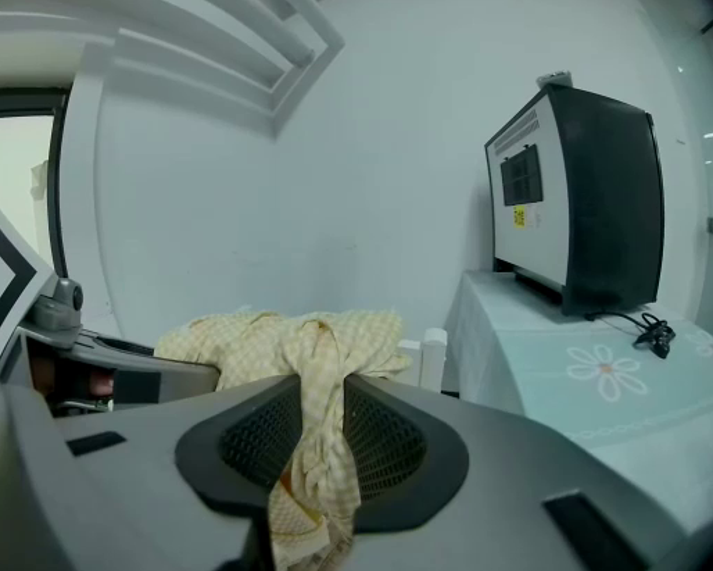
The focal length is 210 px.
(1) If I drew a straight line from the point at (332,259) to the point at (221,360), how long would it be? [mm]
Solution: about 1006 millimetres
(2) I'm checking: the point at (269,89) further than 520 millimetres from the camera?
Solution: yes
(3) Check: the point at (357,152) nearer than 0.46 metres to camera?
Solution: no
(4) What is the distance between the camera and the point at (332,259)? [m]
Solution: about 1.107 metres
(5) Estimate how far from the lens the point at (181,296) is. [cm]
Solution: about 61.4 centimetres
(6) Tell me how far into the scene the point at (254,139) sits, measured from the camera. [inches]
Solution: about 35.1 inches
